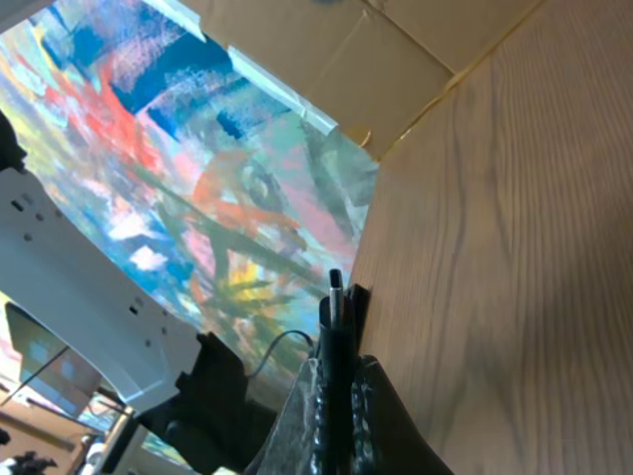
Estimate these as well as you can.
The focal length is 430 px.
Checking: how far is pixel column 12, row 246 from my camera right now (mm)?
283 millimeters
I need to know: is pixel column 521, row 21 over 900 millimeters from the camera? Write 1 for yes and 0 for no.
0
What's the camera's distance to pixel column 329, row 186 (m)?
0.927 meters
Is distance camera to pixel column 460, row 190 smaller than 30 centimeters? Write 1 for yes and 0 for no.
0
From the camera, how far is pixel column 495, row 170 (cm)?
42.9 centimeters
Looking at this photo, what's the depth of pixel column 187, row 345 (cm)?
36.1 centimeters
